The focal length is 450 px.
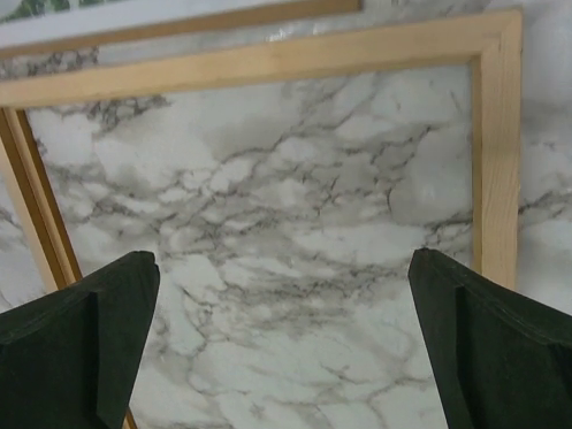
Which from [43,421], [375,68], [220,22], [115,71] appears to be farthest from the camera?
[115,71]

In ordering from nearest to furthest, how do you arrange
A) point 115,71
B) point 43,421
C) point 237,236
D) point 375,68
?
1. point 43,421
2. point 375,68
3. point 115,71
4. point 237,236

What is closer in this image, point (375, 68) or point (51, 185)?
point (375, 68)

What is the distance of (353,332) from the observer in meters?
0.278

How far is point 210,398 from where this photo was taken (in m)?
0.366

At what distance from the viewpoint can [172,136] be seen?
0.275 meters

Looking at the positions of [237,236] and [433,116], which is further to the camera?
[237,236]

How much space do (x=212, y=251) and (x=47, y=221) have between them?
0.142 meters

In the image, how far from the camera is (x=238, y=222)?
280mm

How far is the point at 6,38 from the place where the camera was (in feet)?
0.959

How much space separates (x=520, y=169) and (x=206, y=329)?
236 mm

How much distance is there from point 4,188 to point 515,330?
0.395 meters

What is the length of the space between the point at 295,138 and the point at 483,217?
0.103 metres

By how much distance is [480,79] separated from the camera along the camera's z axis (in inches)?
7.00

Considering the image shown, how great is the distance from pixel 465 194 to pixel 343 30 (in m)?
0.098

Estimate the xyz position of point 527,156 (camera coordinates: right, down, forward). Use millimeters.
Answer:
(108, -26, 197)

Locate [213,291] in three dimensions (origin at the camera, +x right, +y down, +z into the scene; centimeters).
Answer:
(-5.0, 5.3, 31.5)

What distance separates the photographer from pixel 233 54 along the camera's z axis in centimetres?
21.5

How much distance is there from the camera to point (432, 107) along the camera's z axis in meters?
0.205

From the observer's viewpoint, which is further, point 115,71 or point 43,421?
point 115,71

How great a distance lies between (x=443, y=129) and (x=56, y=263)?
12.10 inches

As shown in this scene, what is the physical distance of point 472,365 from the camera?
9.8 centimetres

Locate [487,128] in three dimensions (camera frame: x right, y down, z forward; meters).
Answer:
(0.084, -0.036, 0.184)
